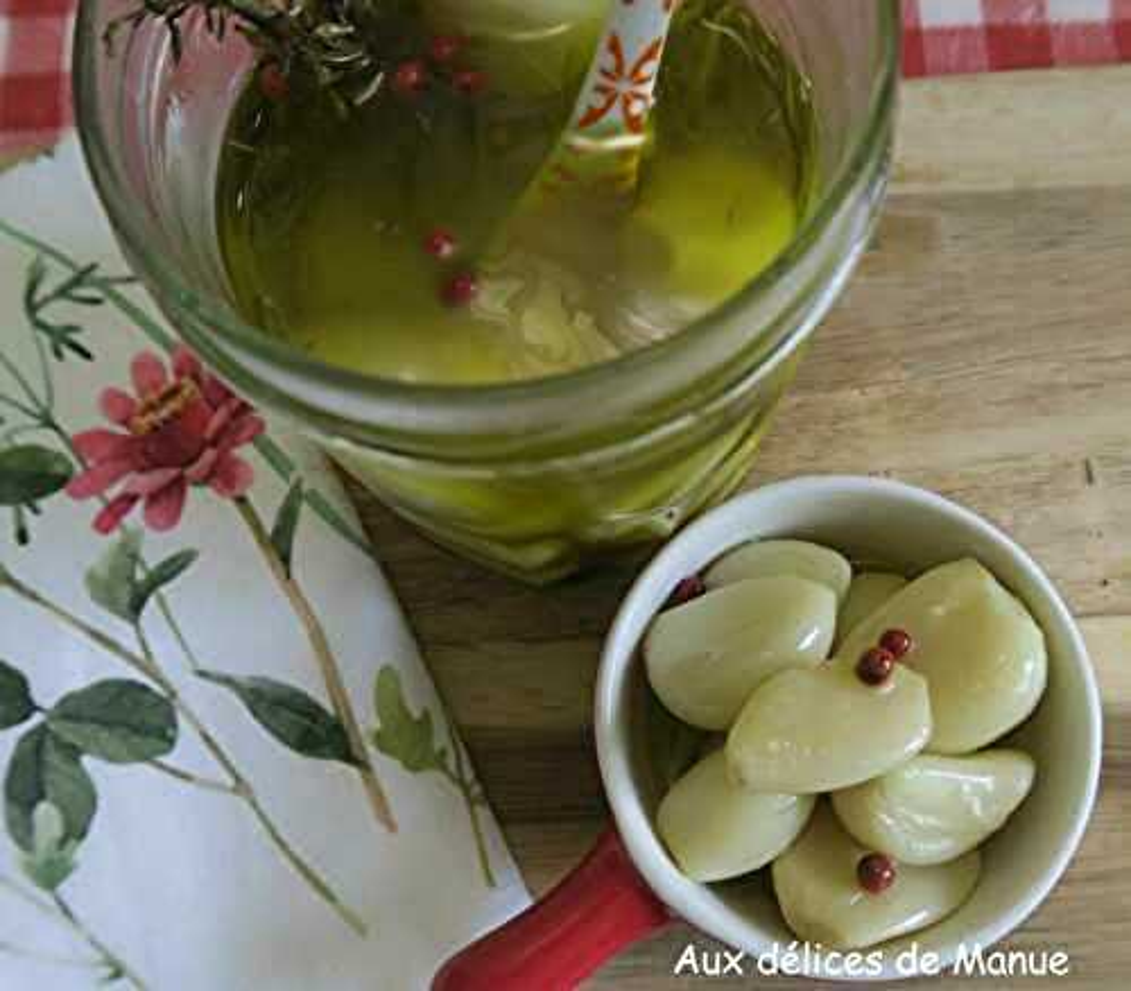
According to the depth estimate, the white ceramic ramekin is 15.1 inches from the camera.
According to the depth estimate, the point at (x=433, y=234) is 14.6 inches from the camera.
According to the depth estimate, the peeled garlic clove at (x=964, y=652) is 14.1 inches from the camera.
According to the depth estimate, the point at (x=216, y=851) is 15.2 inches from the camera.
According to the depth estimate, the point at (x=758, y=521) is 14.9 inches from the camera.
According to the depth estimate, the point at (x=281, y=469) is 16.1 inches from the camera.
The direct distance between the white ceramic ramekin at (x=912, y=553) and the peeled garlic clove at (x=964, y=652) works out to 1.1 inches.
